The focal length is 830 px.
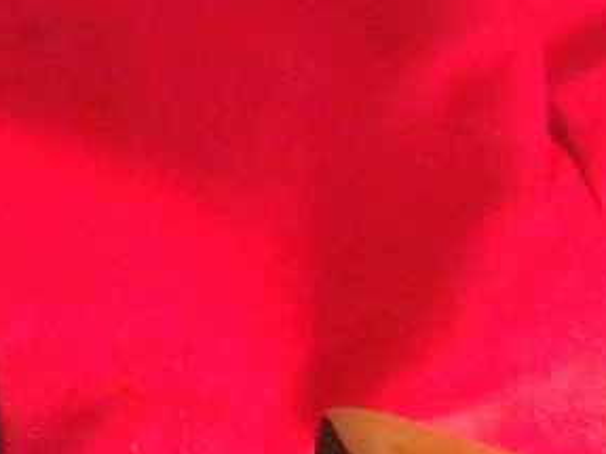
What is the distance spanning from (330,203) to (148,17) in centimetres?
3.0

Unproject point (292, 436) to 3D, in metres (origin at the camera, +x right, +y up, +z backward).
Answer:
(-0.002, -0.024, -0.102)

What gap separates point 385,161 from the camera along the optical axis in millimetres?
93

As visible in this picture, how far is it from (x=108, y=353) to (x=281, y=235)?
0.075 ft

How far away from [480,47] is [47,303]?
5.2 cm

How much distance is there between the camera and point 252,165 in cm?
8.8

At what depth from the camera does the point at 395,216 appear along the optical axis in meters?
0.097

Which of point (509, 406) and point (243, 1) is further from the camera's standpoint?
point (509, 406)

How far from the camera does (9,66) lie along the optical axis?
0.073 meters

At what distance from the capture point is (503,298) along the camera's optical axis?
107mm

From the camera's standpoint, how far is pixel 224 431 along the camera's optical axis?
9.7cm

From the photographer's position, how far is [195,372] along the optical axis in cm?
9.3

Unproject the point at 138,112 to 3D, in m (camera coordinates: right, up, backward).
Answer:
(-0.016, 0.011, -0.079)

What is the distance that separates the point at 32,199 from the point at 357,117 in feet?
0.114

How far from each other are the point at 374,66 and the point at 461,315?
0.034 meters

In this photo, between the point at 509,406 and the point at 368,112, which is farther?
the point at 509,406

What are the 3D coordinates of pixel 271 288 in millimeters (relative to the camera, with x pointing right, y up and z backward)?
(-4, -7, -97)

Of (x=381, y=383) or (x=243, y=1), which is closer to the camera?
(x=243, y=1)

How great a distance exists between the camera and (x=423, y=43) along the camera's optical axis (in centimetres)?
8.6

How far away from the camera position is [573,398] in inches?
4.46
